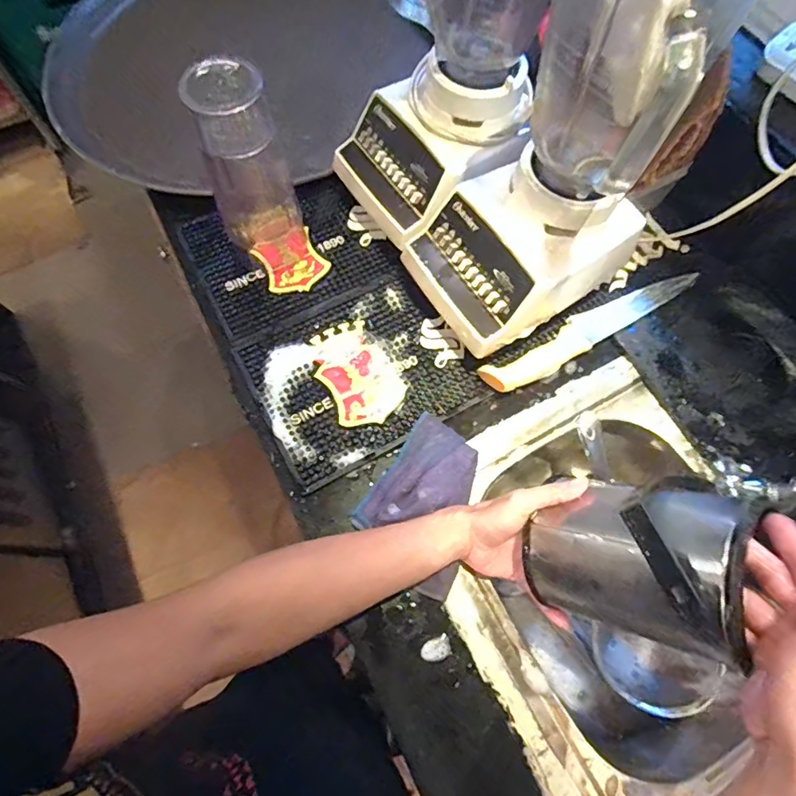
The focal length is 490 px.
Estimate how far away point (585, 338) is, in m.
0.550
